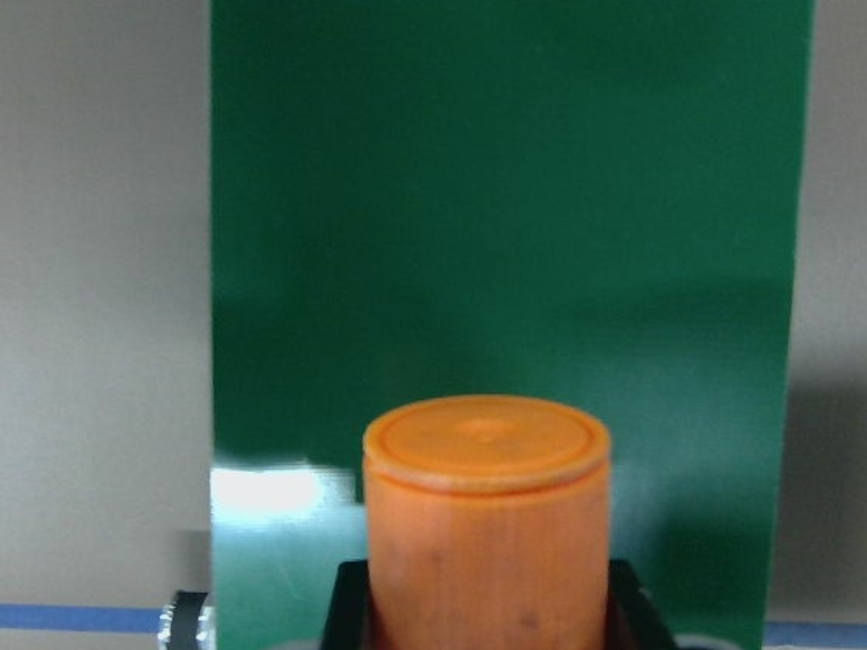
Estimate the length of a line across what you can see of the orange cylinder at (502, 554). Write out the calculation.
True size ≈ 4.3 cm
Opposite edges: (369, 554), (607, 554)
Size in pixels = 607 − 369 = 238 px
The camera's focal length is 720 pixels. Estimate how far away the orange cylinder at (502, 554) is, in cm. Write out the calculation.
Depth = focal length × true size ÷ size in pixels = 720 × 4.3 ÷ 238 = 13.0 cm
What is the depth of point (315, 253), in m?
0.184
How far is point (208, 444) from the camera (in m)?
0.265
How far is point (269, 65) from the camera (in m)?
0.179
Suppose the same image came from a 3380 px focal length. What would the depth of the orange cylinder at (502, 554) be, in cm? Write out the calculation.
Depth = focal length × true size ÷ size in pixels = 3380 × 4.3 ÷ 238 = 61.1 cm
